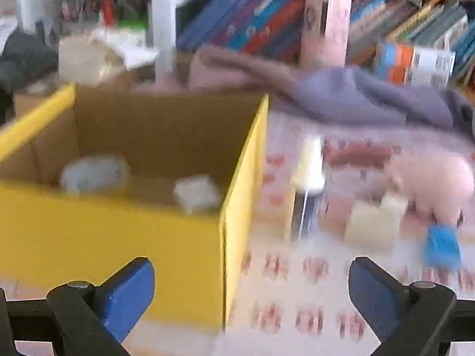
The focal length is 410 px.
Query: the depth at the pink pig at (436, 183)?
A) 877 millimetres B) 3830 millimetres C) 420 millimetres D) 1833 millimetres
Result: C)
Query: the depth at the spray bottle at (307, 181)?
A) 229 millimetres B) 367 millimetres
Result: B)
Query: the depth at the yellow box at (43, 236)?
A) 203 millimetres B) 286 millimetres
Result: B)
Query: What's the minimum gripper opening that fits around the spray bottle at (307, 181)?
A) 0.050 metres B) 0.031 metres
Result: B)
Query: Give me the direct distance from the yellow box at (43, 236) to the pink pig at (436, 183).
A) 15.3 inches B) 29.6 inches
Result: A)
